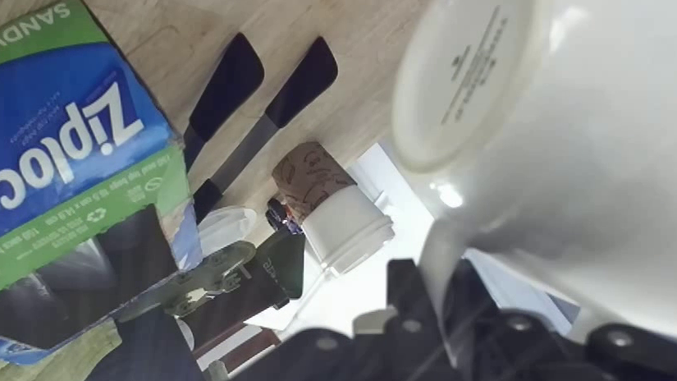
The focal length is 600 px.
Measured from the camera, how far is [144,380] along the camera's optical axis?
0.580 m

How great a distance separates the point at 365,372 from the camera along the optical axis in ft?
0.339

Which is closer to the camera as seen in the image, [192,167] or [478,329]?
[478,329]

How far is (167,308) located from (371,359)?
51.7 cm

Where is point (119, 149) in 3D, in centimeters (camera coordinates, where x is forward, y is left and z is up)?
(22.6, 8.3, 1.6)

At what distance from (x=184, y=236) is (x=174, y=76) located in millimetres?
93

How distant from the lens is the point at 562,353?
0.115 meters

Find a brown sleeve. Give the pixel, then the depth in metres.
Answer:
[311,178], 0.595 metres

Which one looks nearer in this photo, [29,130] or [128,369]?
[29,130]

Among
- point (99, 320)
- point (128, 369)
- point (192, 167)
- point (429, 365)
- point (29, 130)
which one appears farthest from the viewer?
point (128, 369)

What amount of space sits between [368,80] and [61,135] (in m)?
0.371

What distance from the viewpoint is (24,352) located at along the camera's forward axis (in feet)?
1.063

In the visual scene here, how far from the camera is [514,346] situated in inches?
5.01

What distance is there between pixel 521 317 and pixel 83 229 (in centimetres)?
17.8

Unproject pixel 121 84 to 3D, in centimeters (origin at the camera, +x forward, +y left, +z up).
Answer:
(23.4, 8.5, 4.1)

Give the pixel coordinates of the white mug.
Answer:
[632,131]

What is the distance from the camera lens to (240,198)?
608mm

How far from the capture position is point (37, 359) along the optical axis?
35.0 centimetres

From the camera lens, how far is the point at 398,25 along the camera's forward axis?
49.6 centimetres
